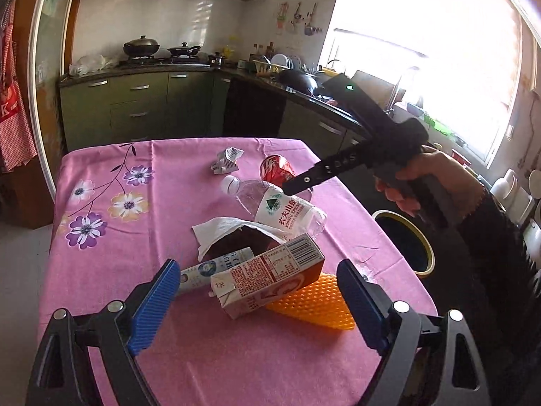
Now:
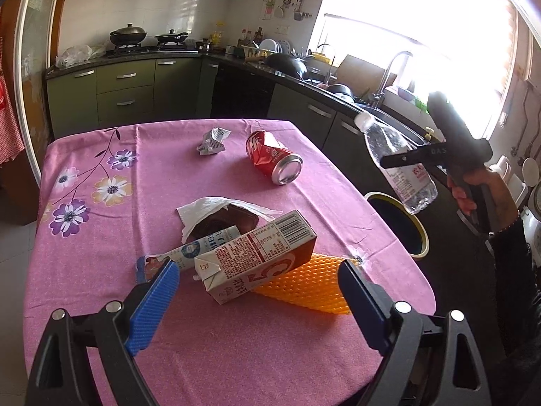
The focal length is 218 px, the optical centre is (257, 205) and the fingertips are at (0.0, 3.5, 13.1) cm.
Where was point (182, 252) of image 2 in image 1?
[198, 270]
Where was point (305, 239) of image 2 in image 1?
[314, 262]
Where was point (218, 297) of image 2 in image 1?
[232, 313]
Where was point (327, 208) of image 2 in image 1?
[335, 228]
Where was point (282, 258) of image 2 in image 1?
[292, 278]
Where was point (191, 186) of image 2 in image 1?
[206, 205]
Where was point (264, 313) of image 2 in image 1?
[273, 328]
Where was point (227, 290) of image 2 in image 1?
[240, 306]
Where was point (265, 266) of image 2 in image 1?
[276, 285]
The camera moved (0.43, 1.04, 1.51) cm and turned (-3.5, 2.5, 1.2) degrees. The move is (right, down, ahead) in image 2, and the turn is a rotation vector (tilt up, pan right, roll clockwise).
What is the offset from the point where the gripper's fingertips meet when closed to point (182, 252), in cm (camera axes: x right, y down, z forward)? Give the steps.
Same point in image 1: (198, 270)
Lens distortion: small
Corrected for the turn = (198, 270) rotated by (3.5, -2.5, -1.2) degrees = (190, 258)
Parallax in x = 190 − 182 = 8 px, too small to triangulate
Estimated depth ≈ 19.8 cm
Right of the camera ≈ -7.3 cm
Down from the camera ≈ 4.6 cm
Offset = (right, down, depth) − fingertips = (-7.3, 4.6, 19.8) − (0.0, 3.5, 13.1) = (-7.3, 1.1, 6.7) cm
If I closed now, would that point be between the fingertips? no
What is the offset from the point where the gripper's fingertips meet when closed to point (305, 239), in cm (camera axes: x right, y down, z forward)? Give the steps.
Same point in image 1: (314, 262)
Lens distortion: small
Corrected for the turn = (314, 262) rotated by (3.5, -2.5, -1.2) degrees = (304, 246)
Parallax in y = 246 − 239 = 7 px, too small to triangulate
Estimated depth ≈ 19.4 cm
Right of the camera ≈ 4.4 cm
Down from the camera ≈ 3.2 cm
Offset = (right, down, depth) − fingertips = (4.4, 3.2, 19.4) − (0.0, 3.5, 13.1) = (4.4, -0.3, 6.3) cm
If I closed now, would that point be between the fingertips? no
